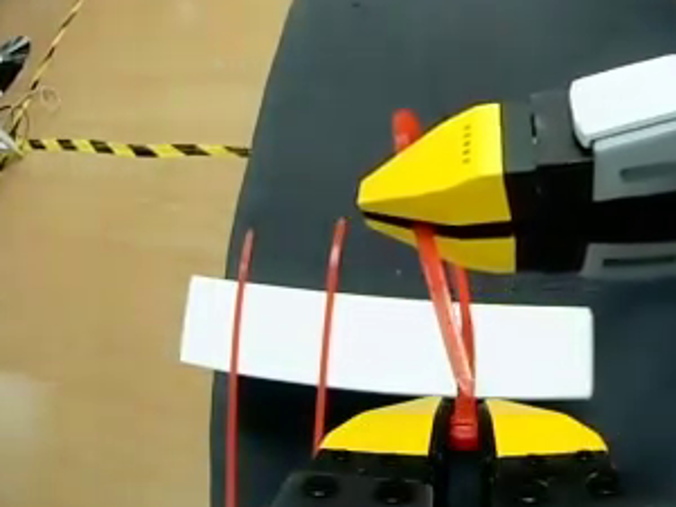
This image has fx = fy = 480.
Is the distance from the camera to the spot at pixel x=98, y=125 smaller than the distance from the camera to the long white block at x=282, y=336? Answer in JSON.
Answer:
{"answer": false}
